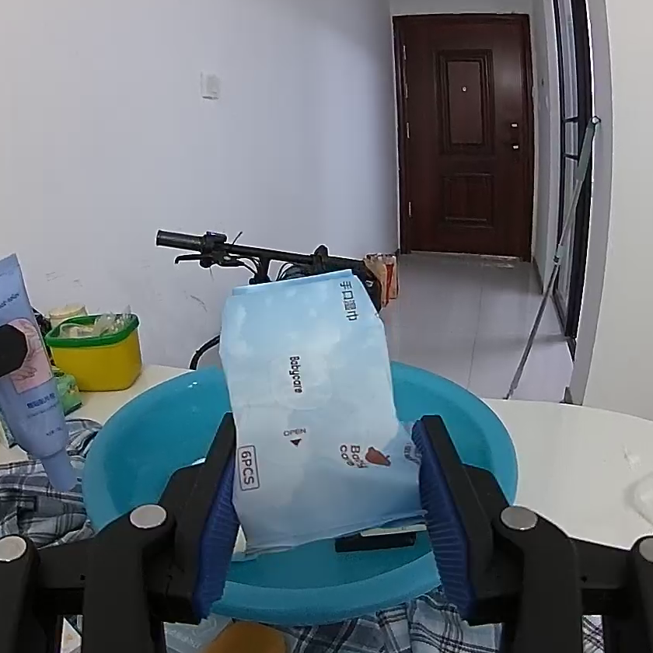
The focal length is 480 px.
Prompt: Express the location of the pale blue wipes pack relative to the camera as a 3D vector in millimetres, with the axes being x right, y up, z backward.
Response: (0, -34, -100)

